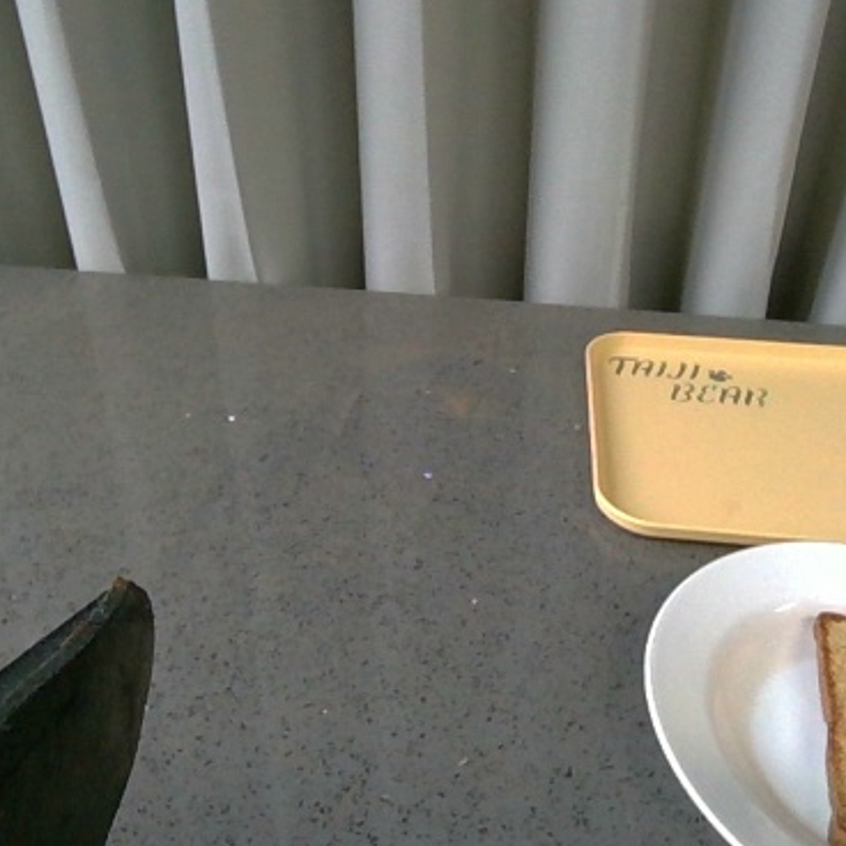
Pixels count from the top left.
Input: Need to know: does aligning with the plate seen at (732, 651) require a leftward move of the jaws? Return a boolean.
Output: False
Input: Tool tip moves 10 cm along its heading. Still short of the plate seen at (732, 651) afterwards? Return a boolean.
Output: True
